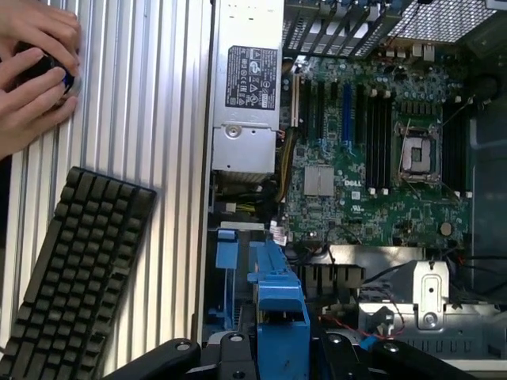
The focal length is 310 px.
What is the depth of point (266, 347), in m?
0.102
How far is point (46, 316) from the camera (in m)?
0.420
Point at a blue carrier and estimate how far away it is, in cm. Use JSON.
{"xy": [277, 305], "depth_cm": 11.1}
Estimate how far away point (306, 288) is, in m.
0.401
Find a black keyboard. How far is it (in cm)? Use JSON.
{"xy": [76, 277], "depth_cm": 42.0}
